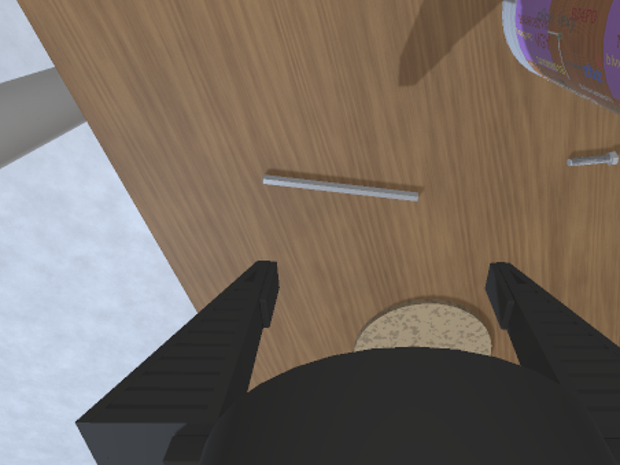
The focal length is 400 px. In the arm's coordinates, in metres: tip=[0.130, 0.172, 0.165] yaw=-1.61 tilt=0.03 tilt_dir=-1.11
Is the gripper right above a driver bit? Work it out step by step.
Driver bit: at (340, 188)
Spot straight below the gripper: (371, 183)
Offset right in the picture ~ -0.016 m
Offset up in the picture ~ 0.000 m
Picture right, in the arm's axes = (cos(yaw), sin(yaw)) = (cos(-1.61), sin(-1.61)) = (-0.039, -0.999)
Picture up, in the arm's axes = (-sin(yaw), cos(yaw)) = (0.999, -0.039)
Move = offset right * picture right + offset up * picture up = -0.016 * (-0.039, -0.999) + 0.000 * (0.999, -0.039) = (0.001, 0.016) m
Goal = tip + move = (0.130, 0.172) + (0.001, 0.016) = (0.131, 0.188) m
Length of the move = sqrt(0.001**2 + 0.016**2) = 0.016 m
Lined up (within 0.02 m)? 0.016 < 0.02, so yes
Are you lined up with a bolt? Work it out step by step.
Bolt: at (606, 158)
Spot straight below the gripper: (371, 183)
Offset right in the picture ~ 0.116 m
Offset up in the picture ~ 0.017 m
Picture right, in the arm's axes = (cos(yaw), sin(yaw)) = (cos(-1.61), sin(-1.61)) = (-0.039, -0.999)
Picture up, in the arm's axes = (-sin(yaw), cos(yaw)) = (0.999, -0.039)
Move = offset right * picture right + offset up * picture up = 0.116 * (-0.039, -0.999) + 0.017 * (0.999, -0.039) = (0.012, -0.117) m
Goal = tip + move = (0.130, 0.172) + (0.012, -0.117) = (0.142, 0.055) m
Length of the move = sqrt(0.012**2 + (-0.117)**2) = 0.118 m
Lined up (within 0.02 m)? 0.118 >= 0.02, so no
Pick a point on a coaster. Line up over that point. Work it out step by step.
Coaster: at (425, 328)
Spot straight below the gripper: (371, 183)
Offset right in the picture ~ 0.036 m
Offset up in the picture ~ -0.100 m
Picture right, in the arm's axes = (cos(yaw), sin(yaw)) = (cos(-1.61), sin(-1.61)) = (-0.039, -0.999)
Picture up, in the arm's axes = (-sin(yaw), cos(yaw)) = (0.999, -0.039)
Move = offset right * picture right + offset up * picture up = 0.036 * (-0.039, -0.999) + (-0.100) * (0.999, -0.039) = (-0.101, -0.032) m
Goal = tip + move = (0.130, 0.172) + (-0.101, -0.032) = (0.029, 0.140) m
Length of the move = sqrt((-0.101)**2 + (-0.032)**2) = 0.106 m
Already lined up (within 0.02 m)? 0.106 >= 0.02, so no
